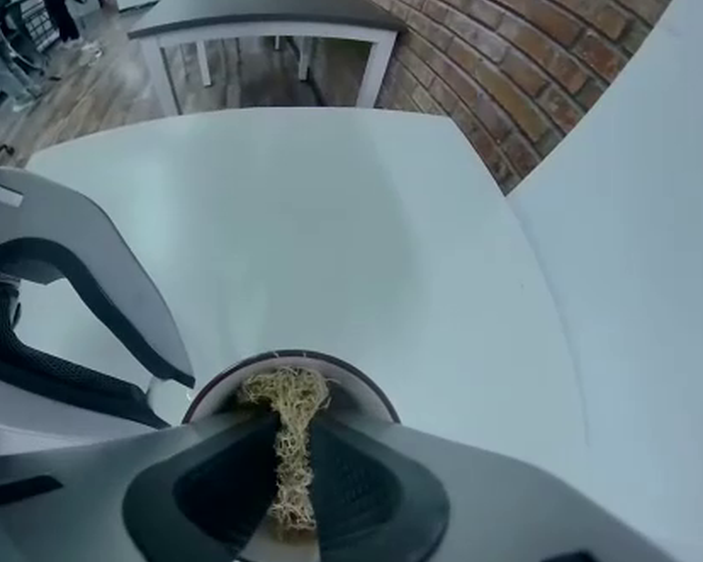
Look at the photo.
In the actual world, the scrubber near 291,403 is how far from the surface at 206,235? 6.2 in.
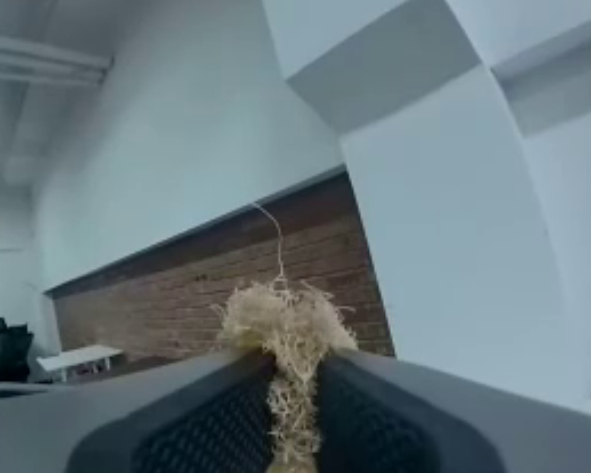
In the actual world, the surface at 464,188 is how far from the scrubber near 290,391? 26.0 in.
